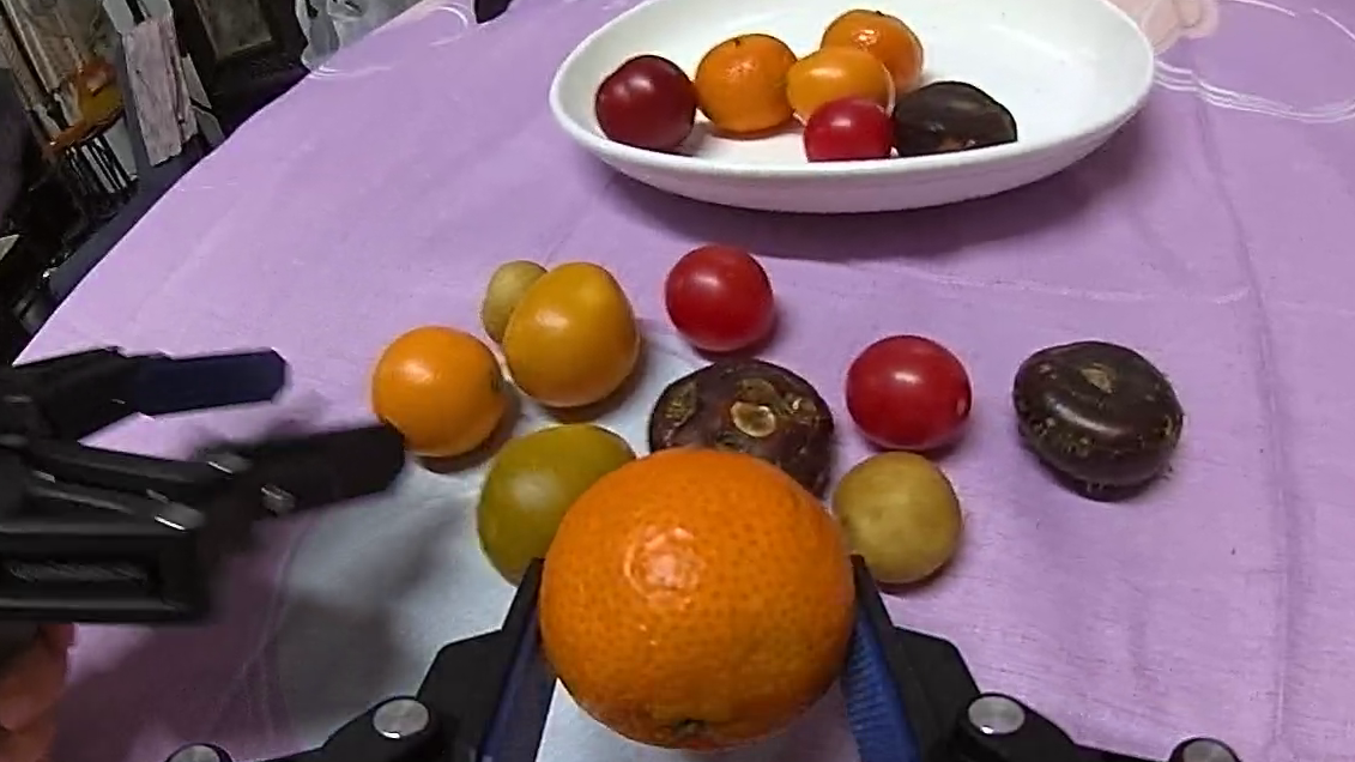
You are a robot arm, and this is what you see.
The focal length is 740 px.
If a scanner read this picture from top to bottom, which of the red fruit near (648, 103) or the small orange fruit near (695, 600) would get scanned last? the small orange fruit
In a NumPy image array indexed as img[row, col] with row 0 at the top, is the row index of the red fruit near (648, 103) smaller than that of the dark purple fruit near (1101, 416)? yes
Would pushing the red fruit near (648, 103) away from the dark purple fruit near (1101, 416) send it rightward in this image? no
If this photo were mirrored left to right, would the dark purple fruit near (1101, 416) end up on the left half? yes
